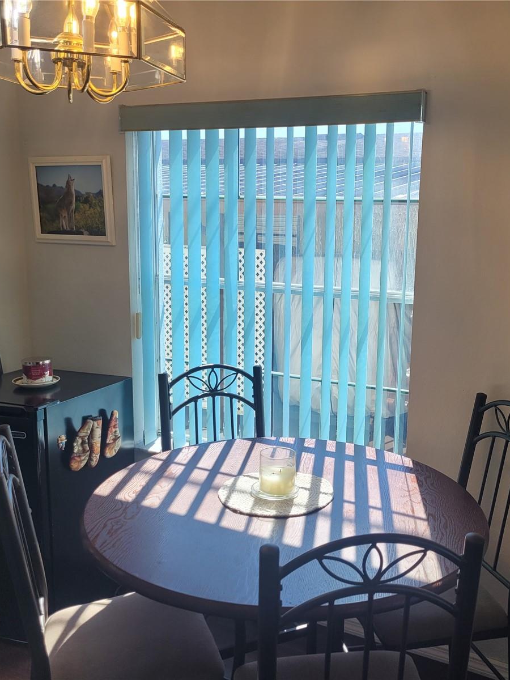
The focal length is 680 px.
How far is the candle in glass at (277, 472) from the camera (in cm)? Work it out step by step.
Edge pixels: (277, 446), (277, 499)
Actual size ≈ 14.7 cm
Apparent size = 499 − 446 = 53 px
Distance from the camera = focal length × actual size / apparent size = 680 × 14.7 / 53 = 188.6 cm
